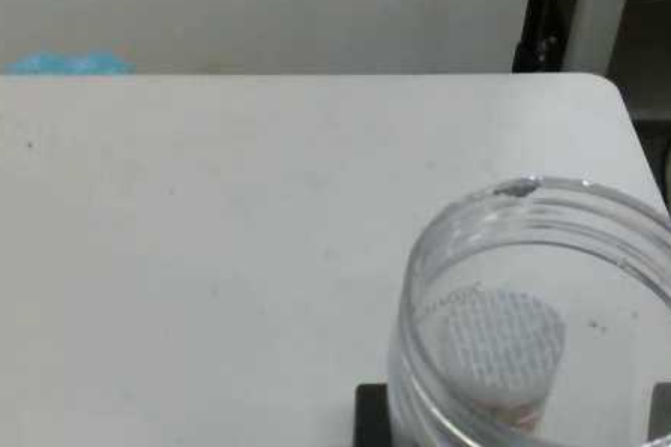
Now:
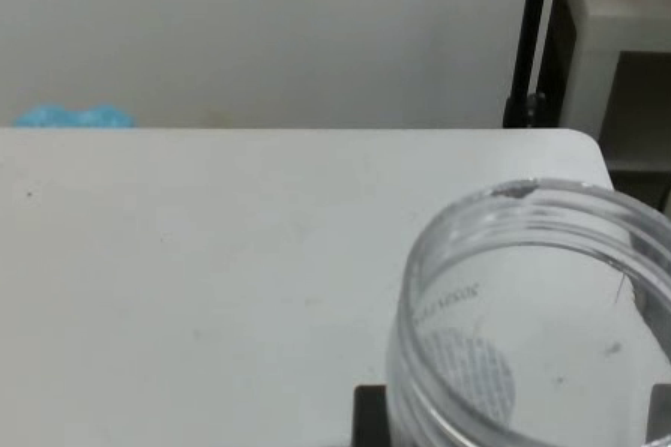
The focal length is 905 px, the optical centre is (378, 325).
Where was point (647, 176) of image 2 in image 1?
[652, 123]
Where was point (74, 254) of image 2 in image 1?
[80, 209]
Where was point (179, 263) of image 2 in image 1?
[191, 217]
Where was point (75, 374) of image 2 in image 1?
[90, 334]
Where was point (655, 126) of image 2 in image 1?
[658, 73]
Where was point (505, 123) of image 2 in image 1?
[515, 67]
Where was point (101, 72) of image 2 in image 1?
[89, 19]
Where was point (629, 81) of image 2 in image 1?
[631, 27]
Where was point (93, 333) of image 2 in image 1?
[106, 292]
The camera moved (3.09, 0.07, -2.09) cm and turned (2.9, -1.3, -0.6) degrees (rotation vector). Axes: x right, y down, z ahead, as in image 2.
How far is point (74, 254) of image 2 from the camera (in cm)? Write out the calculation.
Same point in image 1: (80, 209)
Lens distortion: small
Corrected for the turn = (80, 209) rotated by (-2.9, 1.3, 0.6) degrees = (105, 253)
Parallax in x = 105 - 74 = 31 px
Pixels from centre = 105 - 378 = -273 px
Depth = (focal length * move right - pixels from centre * move ahead) / parallax = (905 * 3.09 - (-273) * (-2.09)) / 31 = (2796.45 - 570.57) / 31 = 2225.88 / 31 = 71.8 cm
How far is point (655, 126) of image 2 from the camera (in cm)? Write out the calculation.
Same point in image 1: (658, 73)
Lens distortion: small
Corrected for the turn = (658, 73) rotated by (-2.9, 1.3, 0.6) degrees = (679, 123)
Parallax in x = 679 - 655 = 24 px
Pixels from centre = 679 - 378 = 301 px
Depth = (focal length * move right - pixels from centre * move ahead) / parallax = (905 * 3.09 - 301 * (-2.09)) / 24 = (2796.45 - (-629.09)) / 24 = 3425.54 / 24 = 142.7 cm
